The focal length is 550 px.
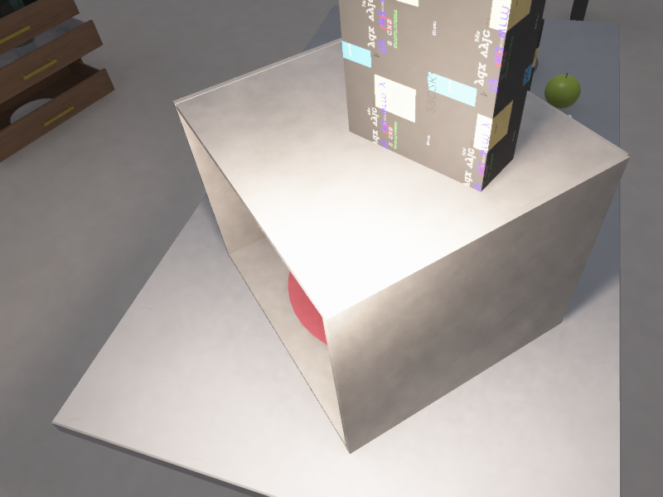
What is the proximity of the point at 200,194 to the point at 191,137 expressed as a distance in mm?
1232

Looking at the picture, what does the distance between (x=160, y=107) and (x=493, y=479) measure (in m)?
2.04

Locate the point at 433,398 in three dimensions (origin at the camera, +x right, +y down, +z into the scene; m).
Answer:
(0.118, 0.174, 0.634)

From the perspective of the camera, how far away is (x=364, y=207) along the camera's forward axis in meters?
0.48

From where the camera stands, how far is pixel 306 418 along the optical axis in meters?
0.65

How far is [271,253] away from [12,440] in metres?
0.97

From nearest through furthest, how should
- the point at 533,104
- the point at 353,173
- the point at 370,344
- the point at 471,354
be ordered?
the point at 370,344, the point at 353,173, the point at 533,104, the point at 471,354

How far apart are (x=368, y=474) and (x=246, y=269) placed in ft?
1.10

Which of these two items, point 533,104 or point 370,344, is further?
point 533,104

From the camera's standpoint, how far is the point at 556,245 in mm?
537

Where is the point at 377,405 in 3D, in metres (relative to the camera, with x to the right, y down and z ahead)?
(0.048, 0.162, 0.564)

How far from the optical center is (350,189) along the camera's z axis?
0.50 meters

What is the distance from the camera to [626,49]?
7.228 feet

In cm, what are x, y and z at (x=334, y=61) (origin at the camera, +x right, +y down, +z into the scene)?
(0.3, -22.3, 65.0)

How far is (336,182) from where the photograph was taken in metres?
0.51

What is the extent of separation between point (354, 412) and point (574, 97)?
2.355 ft

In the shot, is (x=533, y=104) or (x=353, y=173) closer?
(x=353, y=173)

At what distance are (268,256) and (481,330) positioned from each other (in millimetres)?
350

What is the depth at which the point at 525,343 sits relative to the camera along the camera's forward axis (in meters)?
0.68

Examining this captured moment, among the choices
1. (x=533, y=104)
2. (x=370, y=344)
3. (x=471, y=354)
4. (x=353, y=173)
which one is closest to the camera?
(x=370, y=344)

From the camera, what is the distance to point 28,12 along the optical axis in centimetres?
194.4

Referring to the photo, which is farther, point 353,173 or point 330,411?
point 330,411

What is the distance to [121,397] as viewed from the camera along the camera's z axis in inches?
26.99
